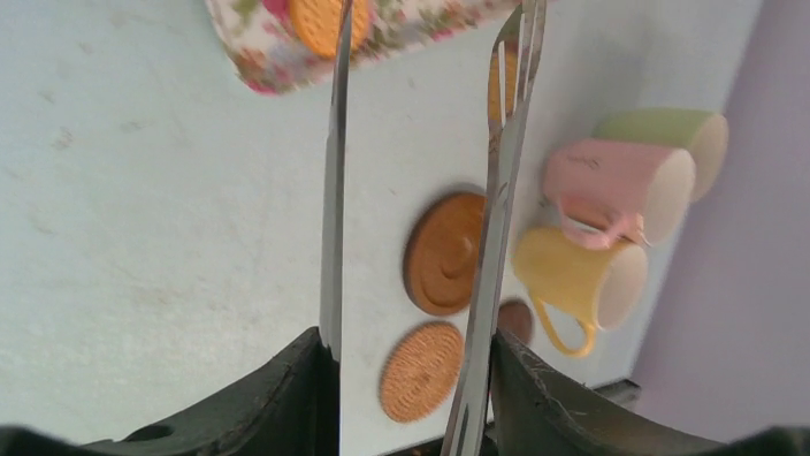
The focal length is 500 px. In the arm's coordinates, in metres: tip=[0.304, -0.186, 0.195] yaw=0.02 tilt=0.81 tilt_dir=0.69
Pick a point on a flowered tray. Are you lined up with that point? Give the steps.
Flowered tray: at (280, 68)
Where the gripper would land if lowered straight down: (203, 206)
Offset right in the picture ≈ 0.052 m
Offset up in the picture ≈ 0.072 m
Picture right, in the arm's axes = (cos(yaw), sin(yaw)) = (cos(0.02), sin(0.02)) = (1.000, 0.020)
Picture up, in the arm's axes = (-sin(yaw), cos(yaw)) = (-0.020, 1.000)
Move = offset right * picture right + offset up * picture up = 0.052 * (1.000, 0.020) + 0.072 * (-0.020, 1.000) = (0.051, 0.073) m
New position = tip + move = (0.304, -0.186) + (0.051, 0.073) = (0.355, -0.113) m
Distance to move = sqrt(0.051^2 + 0.073^2) = 0.089 m
Lined up (within 0.02 m)? 0.089 >= 0.02, so no
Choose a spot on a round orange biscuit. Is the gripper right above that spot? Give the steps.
Round orange biscuit: at (422, 367)
Where the gripper would land if lowered straight down: (203, 206)
Offset right in the picture ≈ 0.163 m
Offset up in the picture ≈ -0.179 m
Picture right, in the arm's axes = (cos(yaw), sin(yaw)) = (cos(0.02), sin(0.02)) = (1.000, 0.020)
Picture up, in the arm's axes = (-sin(yaw), cos(yaw)) = (-0.020, 1.000)
Move = offset right * picture right + offset up * picture up = 0.163 * (1.000, 0.020) + (-0.179) * (-0.020, 1.000) = (0.167, -0.176) m
New position = tip + move = (0.304, -0.186) + (0.167, -0.176) = (0.471, -0.362) m
Distance to move = sqrt(0.167^2 + (-0.176)^2) = 0.243 m
Lined up (within 0.02 m)? 0.243 >= 0.02, so no
